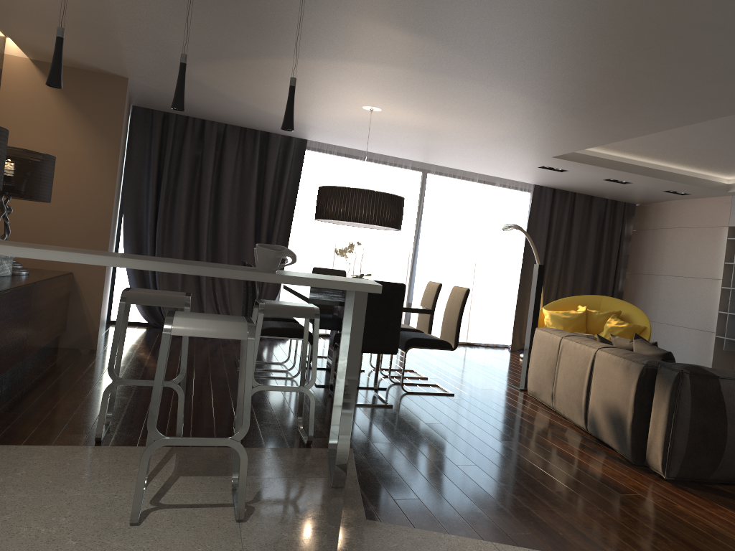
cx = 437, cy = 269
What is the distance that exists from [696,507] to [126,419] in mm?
3285

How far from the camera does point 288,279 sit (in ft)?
9.51

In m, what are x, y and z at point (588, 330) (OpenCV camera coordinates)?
(1.92, 0.78, 8.03)

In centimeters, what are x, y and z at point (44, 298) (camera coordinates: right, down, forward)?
(-293, 22, 472)

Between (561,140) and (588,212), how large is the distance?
12.9 feet

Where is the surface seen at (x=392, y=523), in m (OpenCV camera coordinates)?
(-0.19, 1.10, 2.72)

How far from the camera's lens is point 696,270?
865 cm

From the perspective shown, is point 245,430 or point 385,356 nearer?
point 245,430

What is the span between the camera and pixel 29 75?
5491mm

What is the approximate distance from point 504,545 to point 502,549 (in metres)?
0.05

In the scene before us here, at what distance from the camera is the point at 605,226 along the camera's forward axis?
10032 mm

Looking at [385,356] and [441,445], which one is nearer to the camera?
[441,445]

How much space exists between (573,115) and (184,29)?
3003mm

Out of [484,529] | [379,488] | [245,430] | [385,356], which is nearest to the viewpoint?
[245,430]

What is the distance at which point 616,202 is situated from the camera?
1012 centimetres

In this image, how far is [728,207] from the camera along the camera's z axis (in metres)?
8.25

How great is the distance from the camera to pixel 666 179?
25.2 feet

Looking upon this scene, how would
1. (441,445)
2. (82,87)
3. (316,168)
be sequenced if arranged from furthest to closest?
(316,168), (82,87), (441,445)

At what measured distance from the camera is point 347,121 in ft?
21.3

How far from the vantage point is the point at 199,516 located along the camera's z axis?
8.39 ft

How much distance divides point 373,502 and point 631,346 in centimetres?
267

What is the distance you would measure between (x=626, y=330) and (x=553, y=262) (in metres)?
2.32

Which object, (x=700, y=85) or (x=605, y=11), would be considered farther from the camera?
(x=700, y=85)
